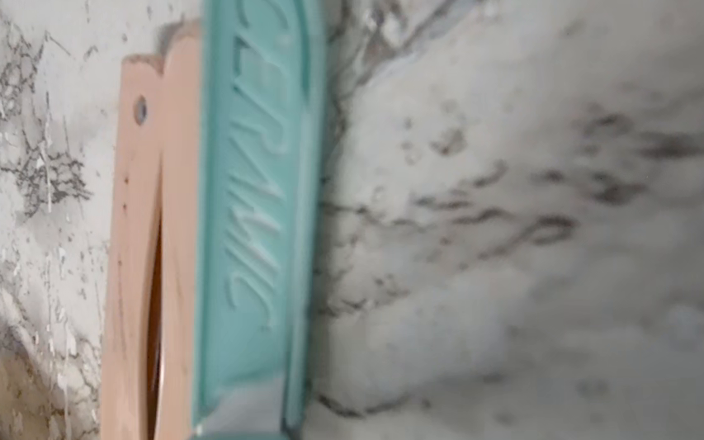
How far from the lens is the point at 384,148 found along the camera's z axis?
3.29 inches

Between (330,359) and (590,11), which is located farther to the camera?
(330,359)

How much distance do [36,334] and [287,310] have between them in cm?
15.0

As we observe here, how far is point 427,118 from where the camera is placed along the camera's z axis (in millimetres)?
79

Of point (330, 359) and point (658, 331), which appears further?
point (330, 359)

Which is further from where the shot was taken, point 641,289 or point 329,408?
point 329,408

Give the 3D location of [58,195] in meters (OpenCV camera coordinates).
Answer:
(-0.095, -0.008, 0.164)

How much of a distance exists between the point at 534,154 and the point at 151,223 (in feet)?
0.23

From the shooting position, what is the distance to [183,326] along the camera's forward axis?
101 mm

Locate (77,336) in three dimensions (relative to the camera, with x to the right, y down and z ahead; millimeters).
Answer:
(-86, 35, 159)

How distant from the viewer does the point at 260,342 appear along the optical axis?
0.282ft

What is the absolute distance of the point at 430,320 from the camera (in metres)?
0.08

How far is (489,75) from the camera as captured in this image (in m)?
0.07

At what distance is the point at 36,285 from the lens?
0.18 meters

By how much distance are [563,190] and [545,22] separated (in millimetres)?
17

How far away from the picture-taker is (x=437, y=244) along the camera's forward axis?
7.9cm

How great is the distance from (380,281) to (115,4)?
0.10 m
